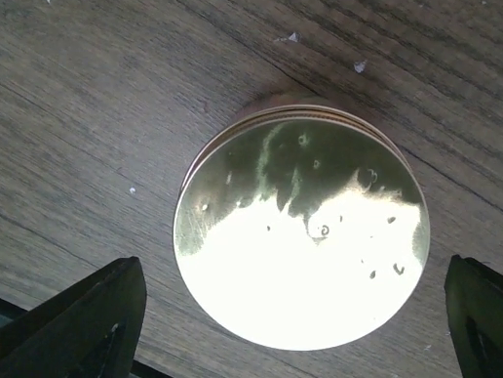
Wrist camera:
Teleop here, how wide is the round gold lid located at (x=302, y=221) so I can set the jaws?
8.2 cm
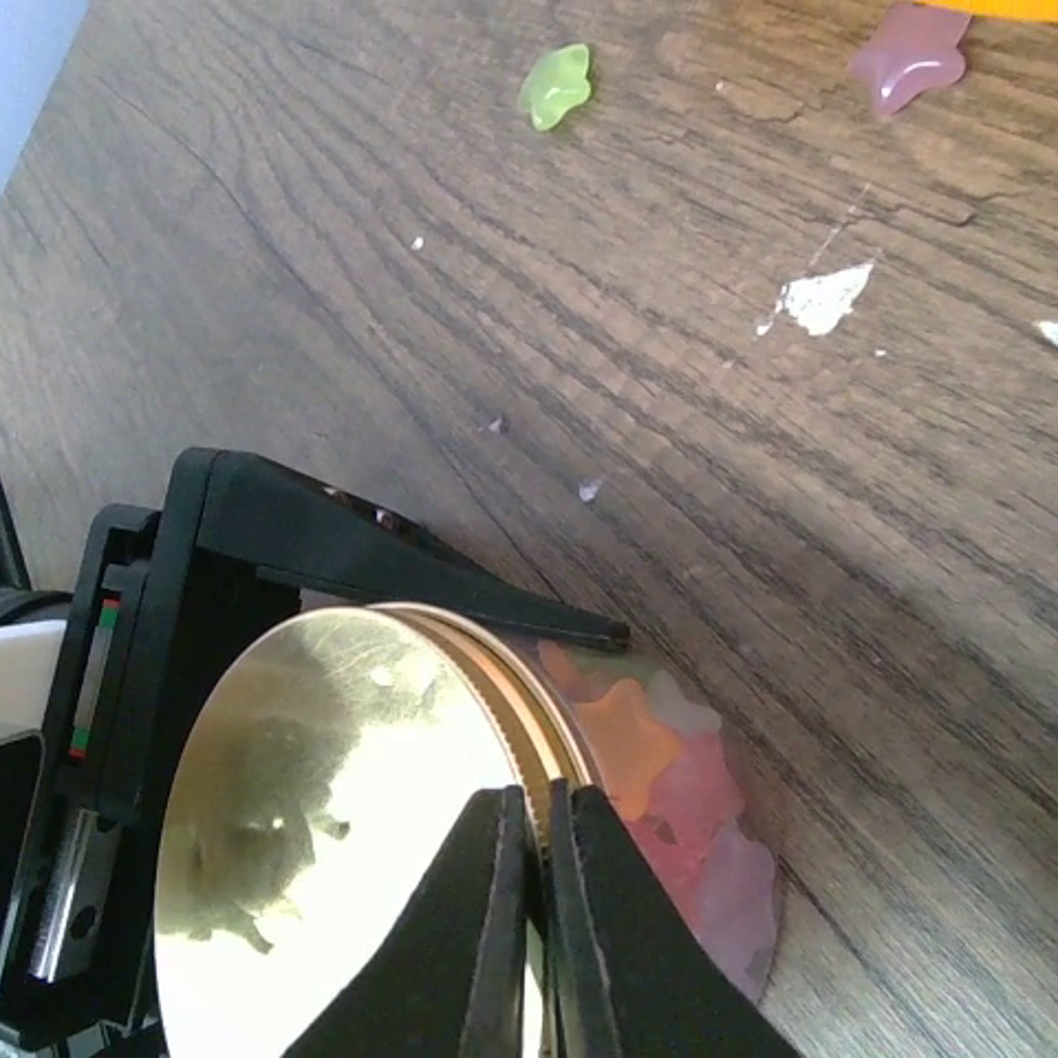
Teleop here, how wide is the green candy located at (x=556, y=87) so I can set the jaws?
2.1 cm
